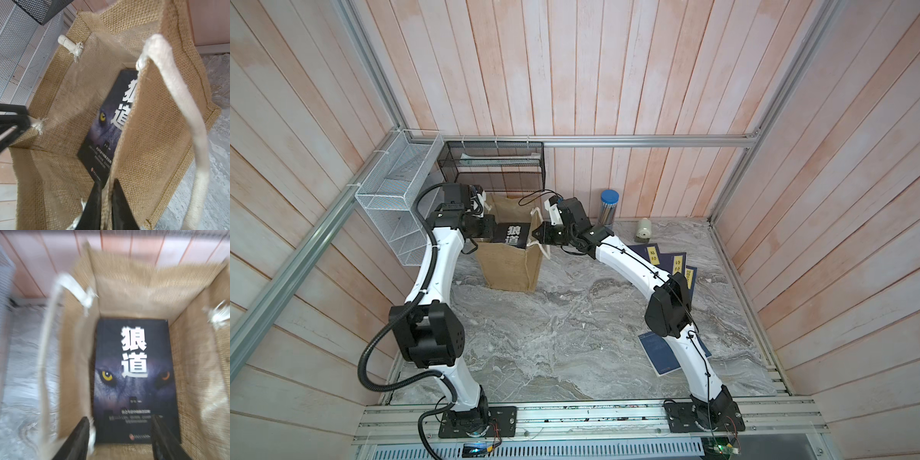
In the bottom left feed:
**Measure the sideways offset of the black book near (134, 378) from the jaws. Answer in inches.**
1.0 in right, roughly.

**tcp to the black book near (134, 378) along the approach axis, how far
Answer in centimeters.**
The black book near (134, 378) is 12.7 cm ahead.

